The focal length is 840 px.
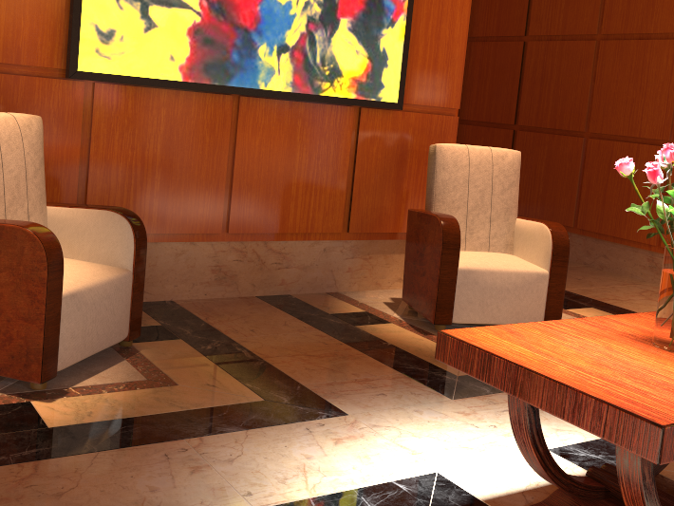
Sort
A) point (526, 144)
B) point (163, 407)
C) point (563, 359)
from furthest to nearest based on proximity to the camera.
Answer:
1. point (526, 144)
2. point (163, 407)
3. point (563, 359)

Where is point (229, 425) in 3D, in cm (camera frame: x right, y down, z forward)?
(-37, 59, 295)

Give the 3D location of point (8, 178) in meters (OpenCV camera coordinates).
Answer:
(-1.31, -0.30, 3.32)

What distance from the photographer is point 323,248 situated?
5.01m

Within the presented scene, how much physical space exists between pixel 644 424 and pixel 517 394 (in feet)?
1.19

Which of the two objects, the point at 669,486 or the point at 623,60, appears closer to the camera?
the point at 669,486

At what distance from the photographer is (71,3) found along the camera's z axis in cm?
385

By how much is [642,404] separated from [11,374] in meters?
2.16

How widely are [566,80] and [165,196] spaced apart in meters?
4.10

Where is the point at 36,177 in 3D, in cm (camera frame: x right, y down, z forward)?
(-126, -32, 350)

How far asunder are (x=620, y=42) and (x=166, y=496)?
5.53 m

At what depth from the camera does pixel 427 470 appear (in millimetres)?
2758

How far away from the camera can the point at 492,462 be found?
9.41ft

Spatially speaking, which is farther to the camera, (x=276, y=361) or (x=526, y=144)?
(x=526, y=144)

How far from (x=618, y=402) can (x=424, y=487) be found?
2.92 ft

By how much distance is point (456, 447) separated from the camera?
296cm

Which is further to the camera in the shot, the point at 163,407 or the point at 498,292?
the point at 498,292

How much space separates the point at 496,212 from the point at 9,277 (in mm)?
2801

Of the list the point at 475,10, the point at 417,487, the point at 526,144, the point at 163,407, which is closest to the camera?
the point at 417,487

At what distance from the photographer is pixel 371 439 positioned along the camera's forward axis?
9.71ft

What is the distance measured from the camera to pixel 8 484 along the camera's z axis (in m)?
2.38

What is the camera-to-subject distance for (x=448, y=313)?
4420 millimetres

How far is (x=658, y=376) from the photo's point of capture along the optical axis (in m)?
2.14
